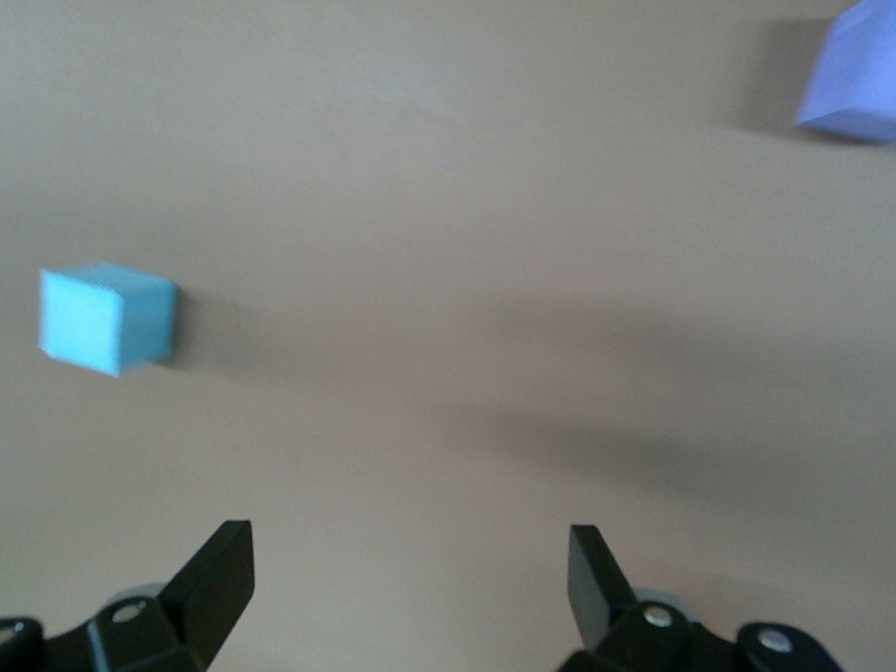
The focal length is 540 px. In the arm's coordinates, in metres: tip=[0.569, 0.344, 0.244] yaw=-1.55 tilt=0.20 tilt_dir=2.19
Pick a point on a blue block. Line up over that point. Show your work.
Blue block: pixel (107, 314)
Going straight down, the gripper lands at: (488, 344)
Error right in the image ≈ -0.254 m
Error up in the image ≈ 0.030 m
Image right, in the arm's axes = (cos(yaw), sin(yaw)) = (cos(-1.55), sin(-1.55)) = (0.021, -1.000)
Image up, in the arm's axes = (-sin(yaw), cos(yaw)) = (1.000, 0.021)
Move = error right · image right + error up · image up = -0.254 · (0.021, -1.000) + 0.030 · (1.000, 0.021) = (0.025, 0.255) m
Goal = tip + move = (0.569, 0.344) + (0.025, 0.255) = (0.594, 0.599) m
Length of the move = √(0.025² + 0.255²) = 0.256 m
Lined up to begin with (within 0.02 m)? 0.256 ≥ 0.02, so no
